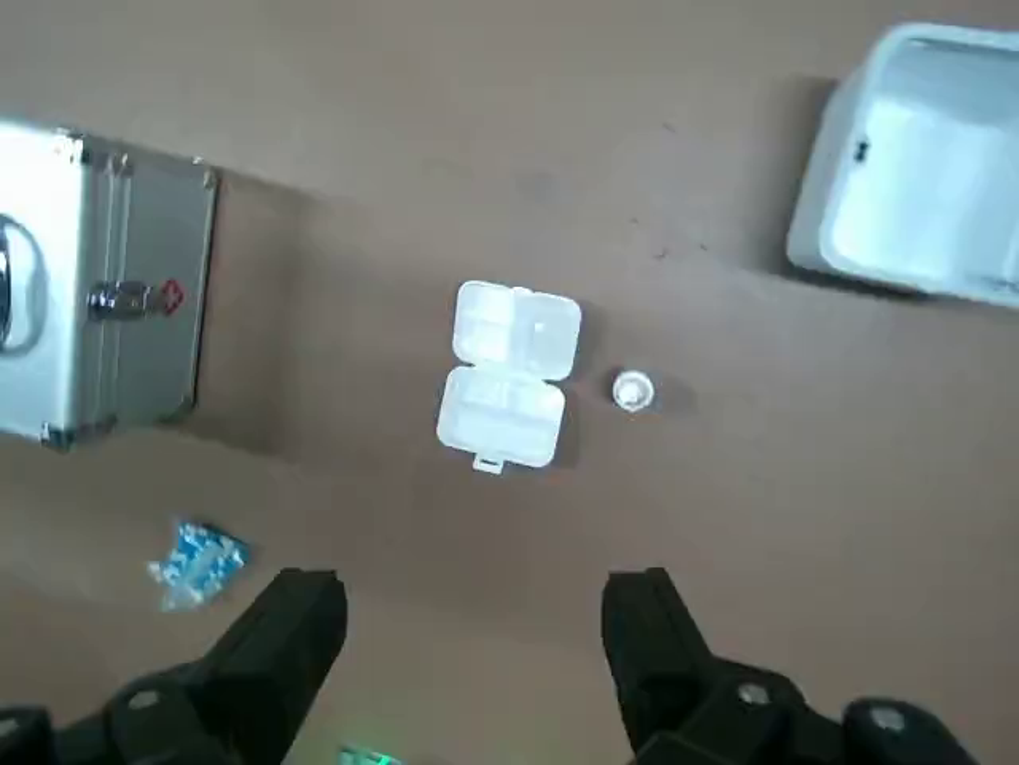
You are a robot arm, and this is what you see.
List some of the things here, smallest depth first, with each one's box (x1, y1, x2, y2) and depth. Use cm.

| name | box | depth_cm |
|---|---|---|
| white plastic bin | [788, 24, 1019, 308] | 47.7 |
| silver metal case | [0, 123, 218, 448] | 47.7 |
| white bottle cap | [613, 370, 654, 413] | 51.6 |
| blue candy packet | [148, 521, 250, 610] | 63.4 |

